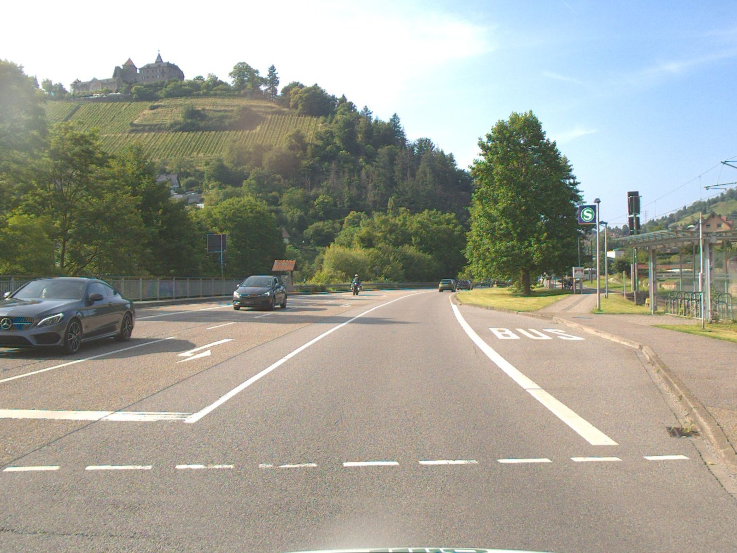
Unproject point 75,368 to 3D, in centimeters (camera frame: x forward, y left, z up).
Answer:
(1239, 482, -145)

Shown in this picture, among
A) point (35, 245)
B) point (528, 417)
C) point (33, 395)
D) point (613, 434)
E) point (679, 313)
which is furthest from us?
point (35, 245)

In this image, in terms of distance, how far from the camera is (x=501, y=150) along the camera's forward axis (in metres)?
62.3

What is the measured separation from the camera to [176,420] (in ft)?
26.4

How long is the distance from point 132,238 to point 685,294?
31.2 m

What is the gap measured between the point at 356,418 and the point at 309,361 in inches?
217

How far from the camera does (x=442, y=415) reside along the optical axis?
27.5 feet

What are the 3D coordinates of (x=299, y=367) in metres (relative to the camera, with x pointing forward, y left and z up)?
(12.87, 1.19, -1.49)

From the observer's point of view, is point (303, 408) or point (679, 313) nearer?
point (303, 408)

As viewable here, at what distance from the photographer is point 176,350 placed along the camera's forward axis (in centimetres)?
1557

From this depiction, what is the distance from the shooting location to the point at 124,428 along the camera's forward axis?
7541 mm

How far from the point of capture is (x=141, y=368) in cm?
1244

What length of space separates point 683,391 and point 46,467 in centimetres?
763

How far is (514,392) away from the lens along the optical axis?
10.1 meters

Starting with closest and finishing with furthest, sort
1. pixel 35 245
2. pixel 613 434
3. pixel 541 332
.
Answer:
pixel 613 434 < pixel 541 332 < pixel 35 245

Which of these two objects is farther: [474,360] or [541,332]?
[541,332]

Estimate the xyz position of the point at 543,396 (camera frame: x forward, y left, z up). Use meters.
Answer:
(9.78, -2.31, -1.51)

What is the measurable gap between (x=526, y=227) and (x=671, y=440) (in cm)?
5533

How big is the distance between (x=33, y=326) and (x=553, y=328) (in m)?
15.6

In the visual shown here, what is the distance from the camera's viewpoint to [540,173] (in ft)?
222

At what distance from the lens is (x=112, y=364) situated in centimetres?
1310

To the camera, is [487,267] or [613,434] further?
[487,267]

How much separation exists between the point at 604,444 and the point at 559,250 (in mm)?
55747
